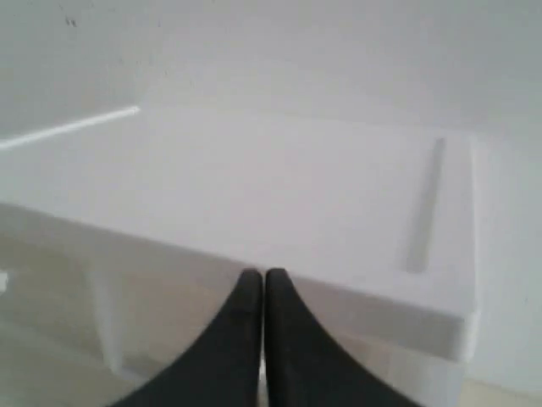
* **deeper of the surface at (186, 203) and the surface at (23, 379):** surface at (23, 379)
* **the surface at (88, 178) camera depth (centimetres):** 24.1
* **line length the surface at (186, 203) to the surface at (405, 103) (centimetres):** 22.4
* **depth reading for the surface at (412, 320) (centimetres):** 14.1
